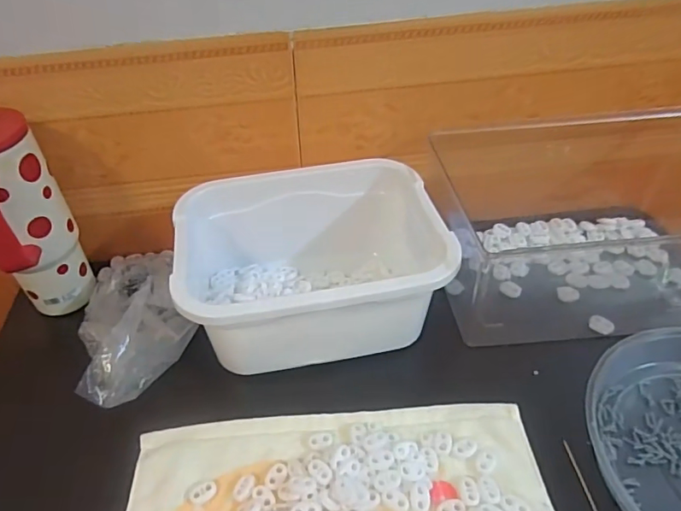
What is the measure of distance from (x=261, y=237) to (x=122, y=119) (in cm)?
19.5

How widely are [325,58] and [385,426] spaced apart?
1.162 ft

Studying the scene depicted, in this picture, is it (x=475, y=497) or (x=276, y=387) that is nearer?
(x=475, y=497)

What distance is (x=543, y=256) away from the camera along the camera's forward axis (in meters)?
0.59

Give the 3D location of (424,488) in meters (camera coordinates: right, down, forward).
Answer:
(0.066, 0.185, 0.389)

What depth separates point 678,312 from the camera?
20.78 inches

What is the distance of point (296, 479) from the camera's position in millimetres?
384

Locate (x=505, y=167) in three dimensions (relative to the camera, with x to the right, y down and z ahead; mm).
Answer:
(215, -115, 657)

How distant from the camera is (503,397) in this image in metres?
0.49

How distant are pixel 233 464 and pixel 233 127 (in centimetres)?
33.5

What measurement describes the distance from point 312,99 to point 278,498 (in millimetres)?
380

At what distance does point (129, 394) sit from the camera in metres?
0.39

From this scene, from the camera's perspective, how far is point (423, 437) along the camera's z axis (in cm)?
42.3

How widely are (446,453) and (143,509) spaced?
0.25m

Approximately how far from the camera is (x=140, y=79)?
45.9cm

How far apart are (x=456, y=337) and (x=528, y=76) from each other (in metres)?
0.28

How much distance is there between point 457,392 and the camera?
0.50 metres

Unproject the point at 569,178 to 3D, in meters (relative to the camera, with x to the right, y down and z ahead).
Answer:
(0.301, -0.102, 0.665)

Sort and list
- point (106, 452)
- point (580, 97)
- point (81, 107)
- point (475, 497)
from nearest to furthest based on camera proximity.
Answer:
1. point (475, 497)
2. point (81, 107)
3. point (580, 97)
4. point (106, 452)

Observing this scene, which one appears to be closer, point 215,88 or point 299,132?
point 215,88

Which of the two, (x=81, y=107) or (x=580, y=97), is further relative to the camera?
(x=580, y=97)

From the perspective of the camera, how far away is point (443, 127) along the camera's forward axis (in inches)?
21.87

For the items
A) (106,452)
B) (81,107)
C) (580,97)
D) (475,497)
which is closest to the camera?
(475,497)
